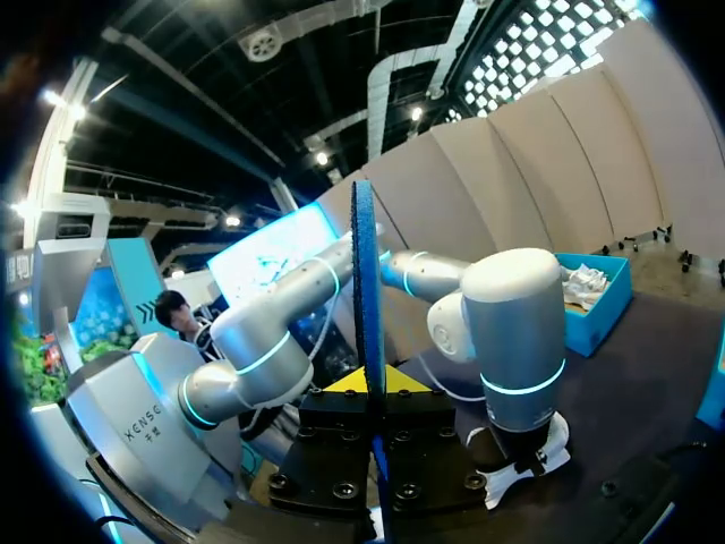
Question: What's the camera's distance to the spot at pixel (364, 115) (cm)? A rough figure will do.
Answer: 466 centimetres.

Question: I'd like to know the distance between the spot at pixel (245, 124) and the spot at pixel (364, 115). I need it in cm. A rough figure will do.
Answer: 272 centimetres.

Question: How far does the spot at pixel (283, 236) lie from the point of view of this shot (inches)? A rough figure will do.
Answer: 69 inches.

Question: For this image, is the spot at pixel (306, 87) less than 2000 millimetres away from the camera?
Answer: No.

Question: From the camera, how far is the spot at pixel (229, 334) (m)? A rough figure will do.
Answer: 0.31 metres.

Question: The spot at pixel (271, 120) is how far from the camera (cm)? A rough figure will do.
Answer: 384 centimetres.

